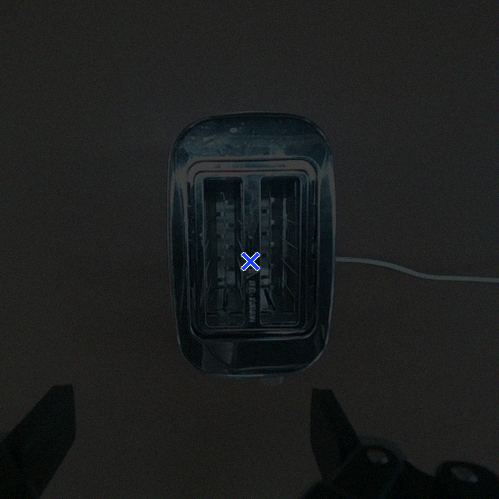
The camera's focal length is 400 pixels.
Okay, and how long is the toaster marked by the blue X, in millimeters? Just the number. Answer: 248
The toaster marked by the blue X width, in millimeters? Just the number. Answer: 155
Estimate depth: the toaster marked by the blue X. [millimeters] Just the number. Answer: 375
